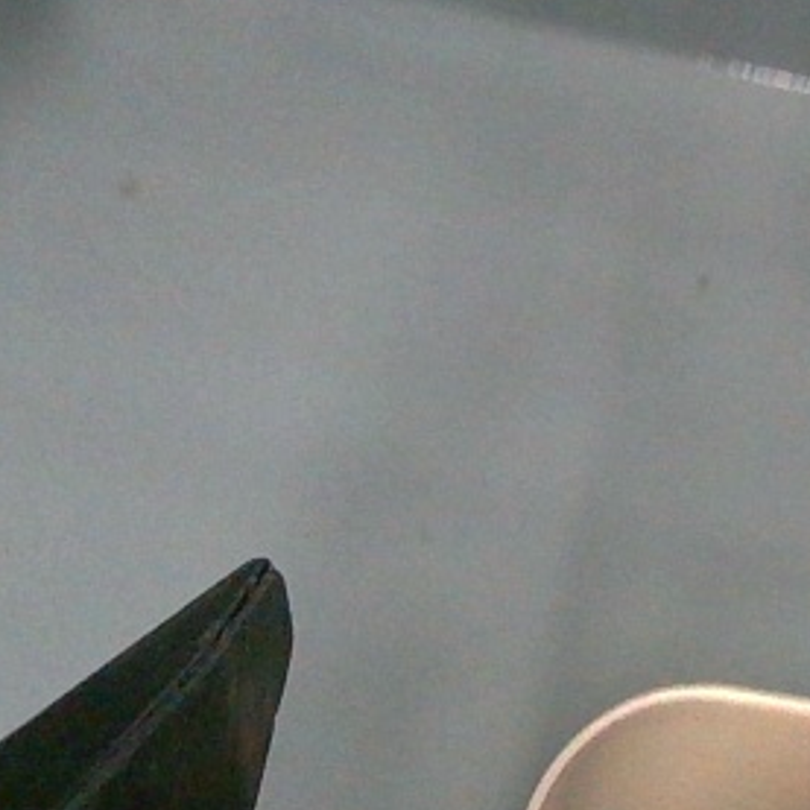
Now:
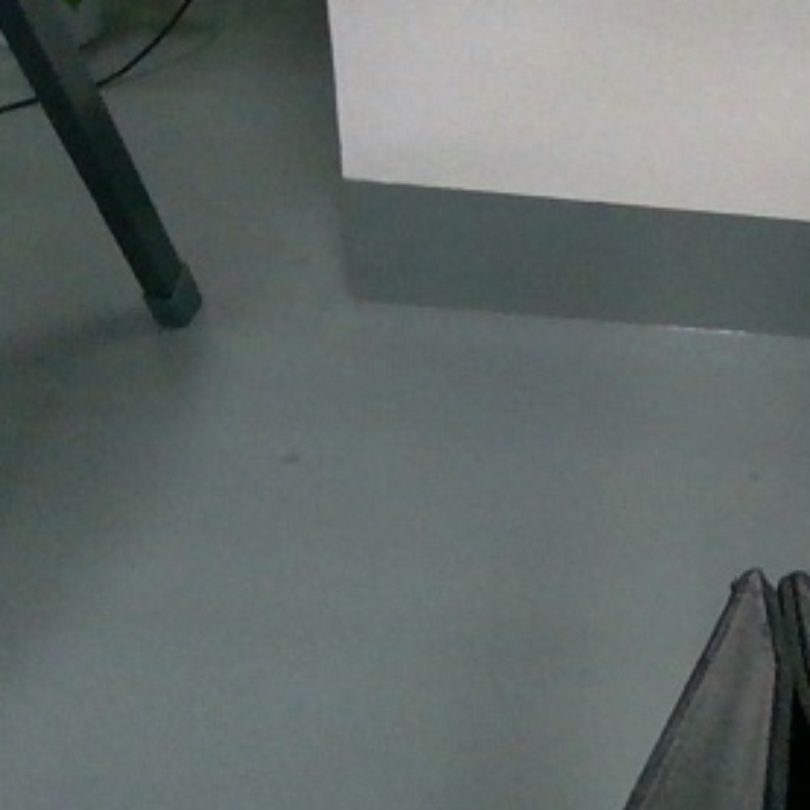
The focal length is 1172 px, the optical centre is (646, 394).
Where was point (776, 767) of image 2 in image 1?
on the gripper
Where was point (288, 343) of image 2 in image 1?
[158, 18]
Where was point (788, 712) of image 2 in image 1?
on the gripper
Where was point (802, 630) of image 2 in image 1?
on the gripper
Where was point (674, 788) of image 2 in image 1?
on the gripper
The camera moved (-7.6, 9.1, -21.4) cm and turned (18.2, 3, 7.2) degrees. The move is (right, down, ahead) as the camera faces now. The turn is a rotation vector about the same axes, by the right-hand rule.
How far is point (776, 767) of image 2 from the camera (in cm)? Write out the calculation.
In image 1: it moves with the camera, so can't triangulate
Depth ≈ 7.5 cm
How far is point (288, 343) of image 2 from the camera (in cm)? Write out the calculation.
In image 1: (158, 18)
Lens distortion: small
Corrected for the turn = (158, 18) rotated by (-18.2, -3, -7.2) degrees = (86, 463)
Shift in x = 86 - 288 = -202 px
Pixels from centre = 86 - 646 = -560 px
Depth = (focal length × move right - pixels from centre × move ahead) / shift = (1172 × (-7.6) - (-560) × (-21.4)) / (-202) = (-8907.2 - 11984) / (-202) = -20891.2 / (-202) = 103.4 cm
